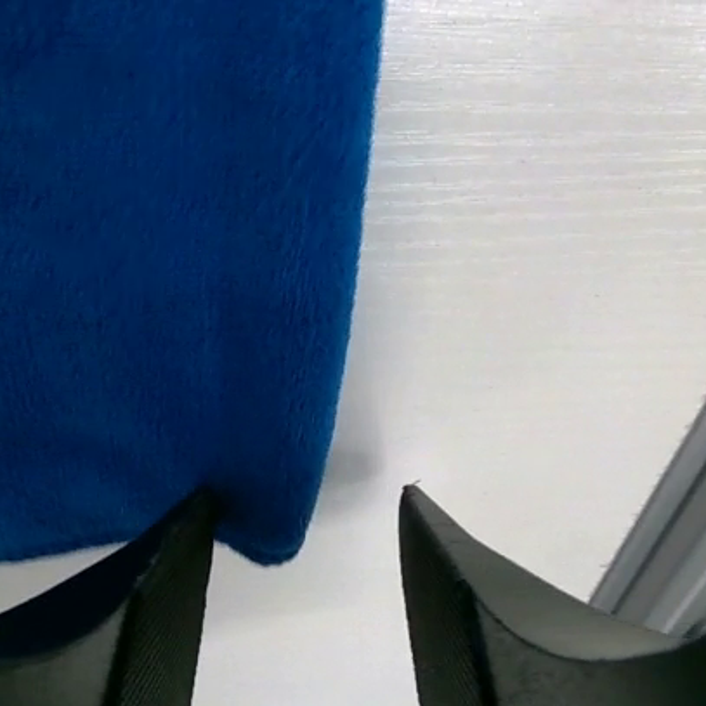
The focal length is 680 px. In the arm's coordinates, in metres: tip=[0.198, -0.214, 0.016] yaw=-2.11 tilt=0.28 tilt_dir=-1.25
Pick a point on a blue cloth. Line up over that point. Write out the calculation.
Blue cloth: pixel (56, 226)
Going straight down, the gripper lands at: (303, 504)
Gap right in the image ≈ -0.038 m
Gap up in the image ≈ 0.062 m
Image right, in the arm's axes = (cos(yaw), sin(yaw)) = (cos(-2.11), sin(-2.11)) = (-0.513, -0.858)
Image up, in the arm's axes = (-sin(yaw), cos(yaw)) = (0.858, -0.513)
Move = gap right · image right + gap up · image up = -0.038 · (-0.513, -0.858) + 0.062 · (0.858, -0.513) = (0.073, 0.001) m
Target = tip + move = (0.198, -0.214) + (0.073, 0.001) = (0.271, -0.213) m
Length of the move = √(0.073² + 0.001²) = 0.073 m
Lined up already (within 0.02 m)? 0.073 ≥ 0.02, so no
